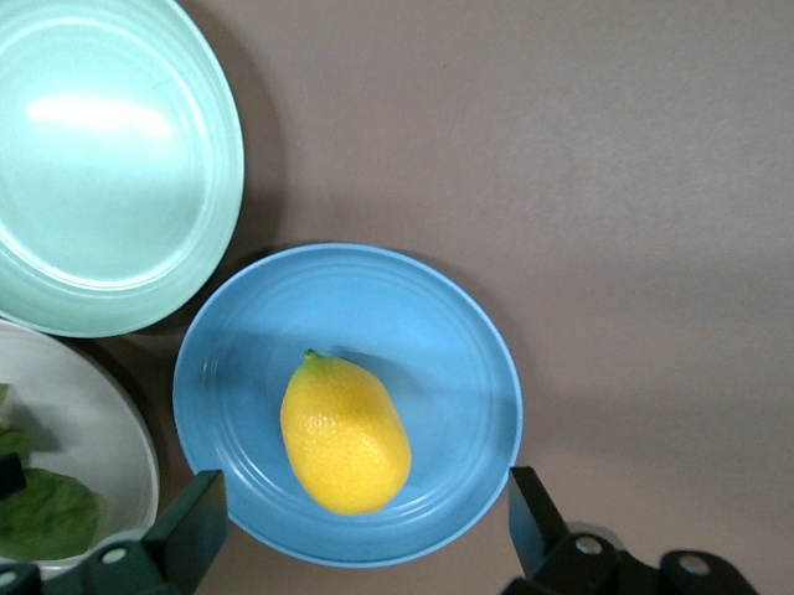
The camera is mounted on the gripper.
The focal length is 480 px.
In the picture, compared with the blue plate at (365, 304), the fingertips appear lower.
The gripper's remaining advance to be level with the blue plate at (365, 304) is 0.109 metres.
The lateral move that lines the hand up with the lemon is 0.015 metres left.
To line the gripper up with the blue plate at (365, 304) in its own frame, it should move 0.007 metres left and 0.045 metres up.
